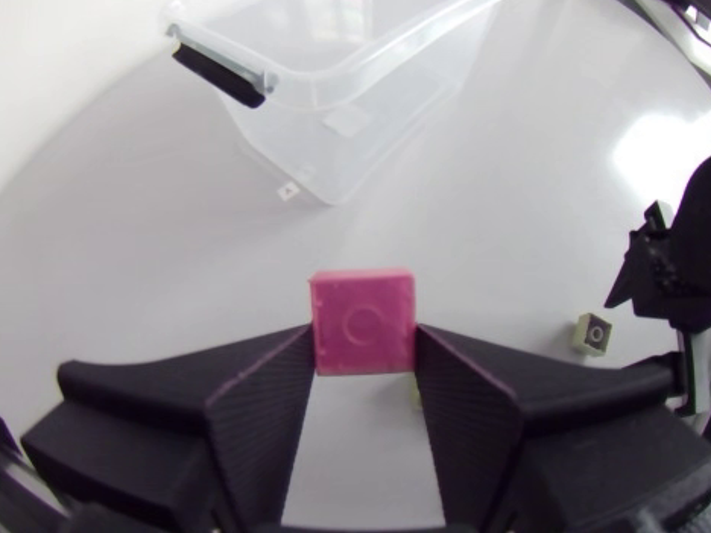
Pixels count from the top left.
The estimated depth of the red brick at (365, 321) from the camera is ten centimetres.
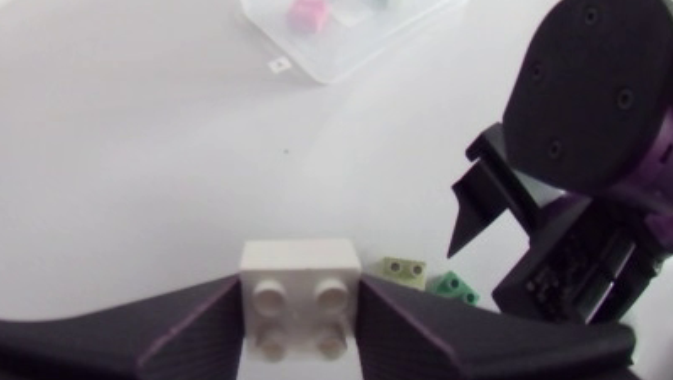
The estimated depth of the spot at (511, 173) from the camera is eighteen centimetres.
